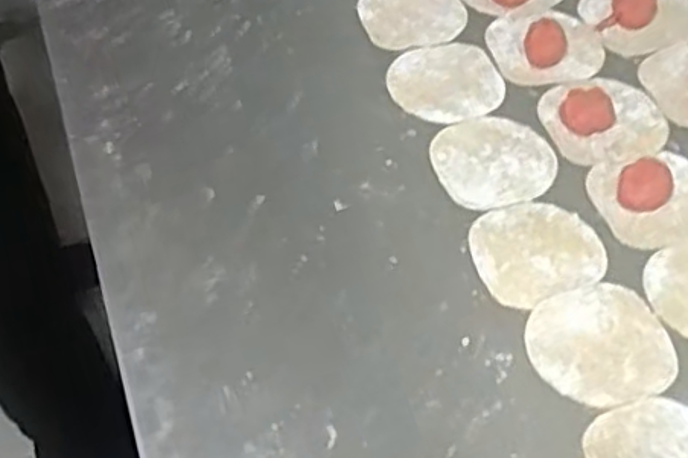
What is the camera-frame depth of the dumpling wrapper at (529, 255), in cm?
58.6
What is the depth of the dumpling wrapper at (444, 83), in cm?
68.8
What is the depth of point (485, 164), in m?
0.634
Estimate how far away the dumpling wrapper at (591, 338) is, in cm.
54.4
